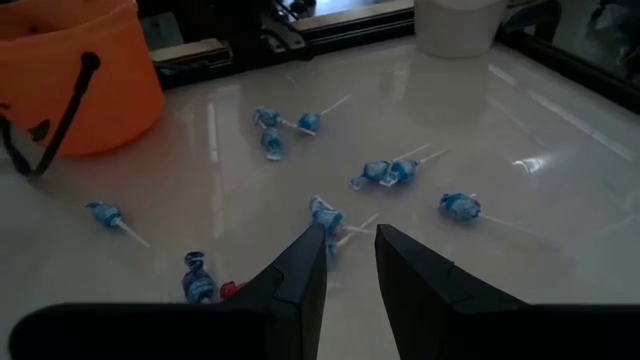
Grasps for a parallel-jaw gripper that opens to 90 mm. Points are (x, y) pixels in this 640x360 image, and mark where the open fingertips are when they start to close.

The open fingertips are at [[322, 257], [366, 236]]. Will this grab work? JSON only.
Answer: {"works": false, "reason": "slips"}

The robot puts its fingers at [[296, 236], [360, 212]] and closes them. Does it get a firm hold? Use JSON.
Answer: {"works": true}

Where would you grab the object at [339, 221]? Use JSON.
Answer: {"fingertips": [[298, 237], [356, 209]]}

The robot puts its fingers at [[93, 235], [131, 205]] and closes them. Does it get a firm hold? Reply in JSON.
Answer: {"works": true}

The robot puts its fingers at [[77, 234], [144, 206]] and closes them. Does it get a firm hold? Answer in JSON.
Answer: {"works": true}

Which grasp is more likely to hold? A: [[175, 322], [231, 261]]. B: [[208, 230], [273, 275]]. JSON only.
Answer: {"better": "A", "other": "misses"}

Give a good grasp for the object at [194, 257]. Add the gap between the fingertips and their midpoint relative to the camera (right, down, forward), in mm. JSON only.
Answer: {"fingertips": [[175, 311], [224, 266]], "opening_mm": 44, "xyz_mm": [-87, 76, 233]}

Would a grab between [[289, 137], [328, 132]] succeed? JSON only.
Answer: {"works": false, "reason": "slips"}

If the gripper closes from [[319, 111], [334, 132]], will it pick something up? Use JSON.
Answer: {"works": false, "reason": "slips"}

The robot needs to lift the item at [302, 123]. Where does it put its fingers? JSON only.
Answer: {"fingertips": [[291, 134], [327, 119]]}

